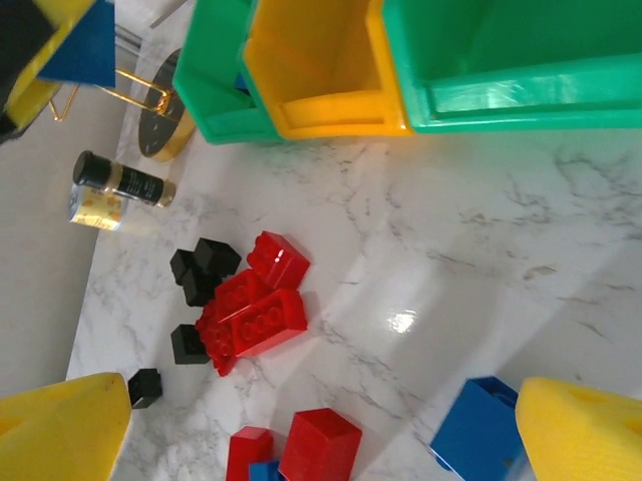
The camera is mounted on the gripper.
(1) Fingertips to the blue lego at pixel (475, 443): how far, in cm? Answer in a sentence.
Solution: The separation between the fingertips and the blue lego at pixel (475, 443) measures 11.3 cm.
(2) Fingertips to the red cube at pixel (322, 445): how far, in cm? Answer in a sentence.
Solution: The separation between the fingertips and the red cube at pixel (322, 445) measures 15.3 cm.
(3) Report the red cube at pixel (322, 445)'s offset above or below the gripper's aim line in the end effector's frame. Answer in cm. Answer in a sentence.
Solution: The up/down move of the end effector in its own frame that lines it up with the red cube at pixel (322, 445) is 12.7 cm down.
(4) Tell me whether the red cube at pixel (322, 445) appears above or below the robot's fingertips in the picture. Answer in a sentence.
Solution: In the picture, the red cube at pixel (322, 445) is below the robot's fingertips.
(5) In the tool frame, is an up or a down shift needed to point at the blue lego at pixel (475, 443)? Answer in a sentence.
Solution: In the tool frame, pointing straight at the blue lego at pixel (475, 443) requires the gripper to move down.
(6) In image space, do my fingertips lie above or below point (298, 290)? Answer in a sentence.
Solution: The fingertips appear below point (298, 290) in the 2D image.
